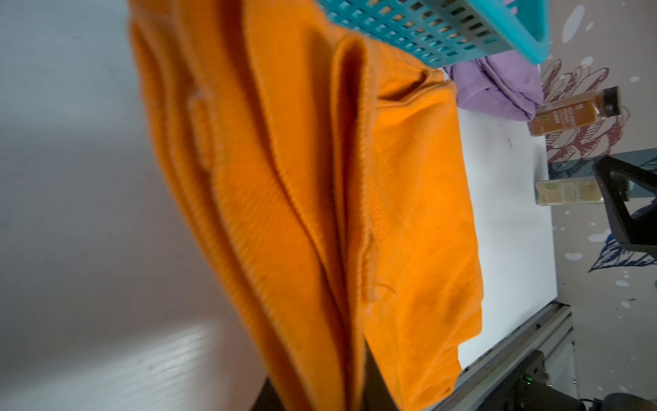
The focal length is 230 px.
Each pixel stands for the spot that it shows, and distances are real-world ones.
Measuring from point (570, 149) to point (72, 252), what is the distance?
79.4 cm

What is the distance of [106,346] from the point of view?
111 millimetres

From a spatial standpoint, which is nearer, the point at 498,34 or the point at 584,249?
the point at 498,34

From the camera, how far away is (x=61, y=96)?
0.106 meters

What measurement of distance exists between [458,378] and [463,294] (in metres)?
0.148

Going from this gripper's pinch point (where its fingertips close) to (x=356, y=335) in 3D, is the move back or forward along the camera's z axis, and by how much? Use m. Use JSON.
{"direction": "back", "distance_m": 0.024}

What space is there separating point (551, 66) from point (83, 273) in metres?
0.839

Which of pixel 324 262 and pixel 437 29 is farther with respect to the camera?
pixel 437 29

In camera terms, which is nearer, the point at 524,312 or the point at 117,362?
the point at 117,362

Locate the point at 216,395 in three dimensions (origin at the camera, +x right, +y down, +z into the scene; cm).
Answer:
(-6.4, 10.6, 13.4)

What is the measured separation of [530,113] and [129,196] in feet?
1.843

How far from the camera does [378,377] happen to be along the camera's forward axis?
6.0 centimetres

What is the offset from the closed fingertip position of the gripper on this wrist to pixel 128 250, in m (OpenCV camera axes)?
(-0.100, -0.027, 0.021)

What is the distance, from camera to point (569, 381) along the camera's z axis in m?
0.468

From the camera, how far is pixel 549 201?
1.377 feet

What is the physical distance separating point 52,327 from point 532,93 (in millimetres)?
586

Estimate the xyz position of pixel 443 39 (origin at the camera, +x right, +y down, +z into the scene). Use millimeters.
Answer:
(85, -108, 165)

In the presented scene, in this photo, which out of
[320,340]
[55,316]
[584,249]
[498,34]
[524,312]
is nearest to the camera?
[320,340]

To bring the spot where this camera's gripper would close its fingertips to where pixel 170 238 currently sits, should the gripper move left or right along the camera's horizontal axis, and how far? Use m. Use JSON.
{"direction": "left", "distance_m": 0.085}

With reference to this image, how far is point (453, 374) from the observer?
0.215 metres

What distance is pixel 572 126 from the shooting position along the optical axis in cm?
39.0

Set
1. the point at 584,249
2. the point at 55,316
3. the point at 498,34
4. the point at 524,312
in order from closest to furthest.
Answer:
1. the point at 55,316
2. the point at 498,34
3. the point at 524,312
4. the point at 584,249

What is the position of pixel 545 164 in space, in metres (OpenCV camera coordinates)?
(0.459, -0.071, 0.477)

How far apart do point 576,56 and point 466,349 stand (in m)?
0.642

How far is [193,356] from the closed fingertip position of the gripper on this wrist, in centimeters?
8.7

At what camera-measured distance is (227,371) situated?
0.453 ft

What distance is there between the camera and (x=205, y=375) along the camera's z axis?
0.132m
